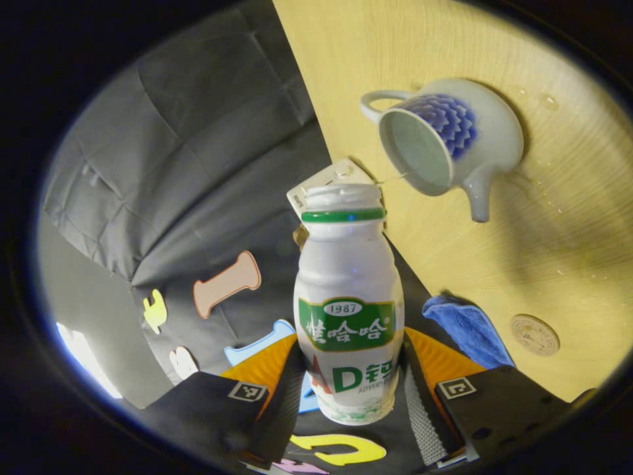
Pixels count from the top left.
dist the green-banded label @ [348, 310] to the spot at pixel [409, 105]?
about 11.8 cm
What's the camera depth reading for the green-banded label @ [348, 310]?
about 8.7 cm
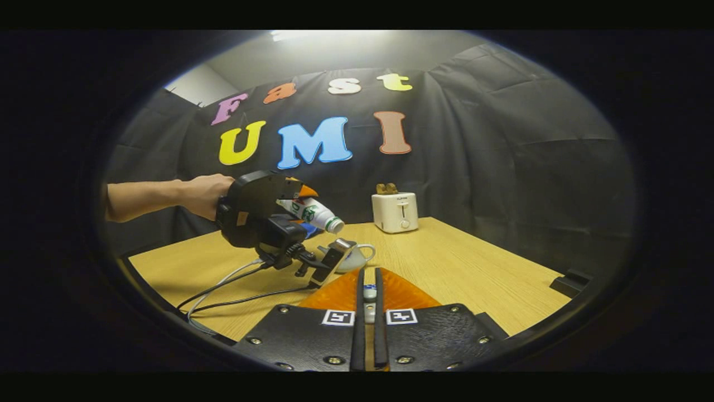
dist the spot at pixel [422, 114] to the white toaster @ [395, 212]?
about 60.8 cm
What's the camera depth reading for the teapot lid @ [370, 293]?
about 10.2 cm
